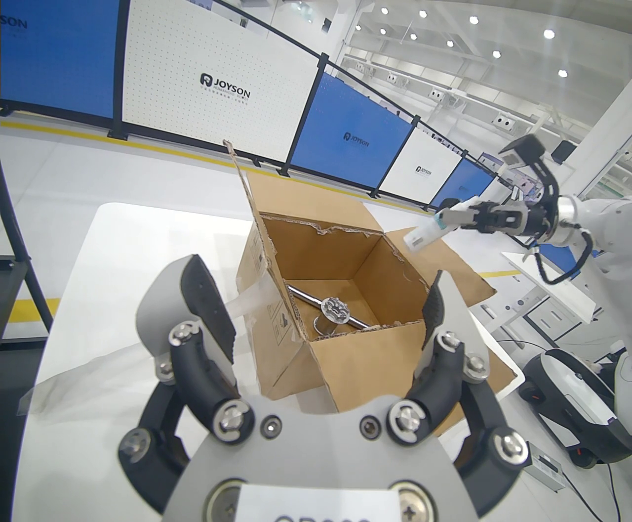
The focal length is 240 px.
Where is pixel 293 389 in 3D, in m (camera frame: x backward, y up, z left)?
(-0.330, -0.181, 0.041)

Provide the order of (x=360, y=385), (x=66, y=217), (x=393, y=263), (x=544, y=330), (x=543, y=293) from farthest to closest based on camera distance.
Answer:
(x=544, y=330) → (x=543, y=293) → (x=66, y=217) → (x=393, y=263) → (x=360, y=385)

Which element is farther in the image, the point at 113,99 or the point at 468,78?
the point at 468,78

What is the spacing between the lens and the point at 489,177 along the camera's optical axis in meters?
4.024

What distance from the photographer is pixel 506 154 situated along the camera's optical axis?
1.102ft

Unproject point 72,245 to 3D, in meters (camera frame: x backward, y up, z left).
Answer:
(-1.018, 0.073, 1.149)

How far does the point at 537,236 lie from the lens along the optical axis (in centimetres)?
34.2

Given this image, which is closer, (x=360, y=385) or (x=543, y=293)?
(x=360, y=385)

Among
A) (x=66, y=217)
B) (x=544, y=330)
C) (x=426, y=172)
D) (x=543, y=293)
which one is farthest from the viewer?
(x=426, y=172)

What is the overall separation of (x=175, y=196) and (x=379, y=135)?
230.4cm

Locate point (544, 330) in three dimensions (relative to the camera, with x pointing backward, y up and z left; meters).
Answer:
(-2.206, -0.691, -2.199)

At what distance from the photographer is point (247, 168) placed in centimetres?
234.2

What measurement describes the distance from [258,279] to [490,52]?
7.150m

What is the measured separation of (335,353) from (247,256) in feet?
0.787

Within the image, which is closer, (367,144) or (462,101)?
(367,144)

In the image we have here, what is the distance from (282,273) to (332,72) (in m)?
2.498

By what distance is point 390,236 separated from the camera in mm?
547

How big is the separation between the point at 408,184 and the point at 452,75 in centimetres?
408.8

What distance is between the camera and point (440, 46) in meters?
5.132

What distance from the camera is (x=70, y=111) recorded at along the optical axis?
159.0cm

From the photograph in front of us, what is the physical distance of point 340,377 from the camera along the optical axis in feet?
0.734

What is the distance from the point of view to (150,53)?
5.022 ft

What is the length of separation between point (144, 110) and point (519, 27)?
20.498 feet
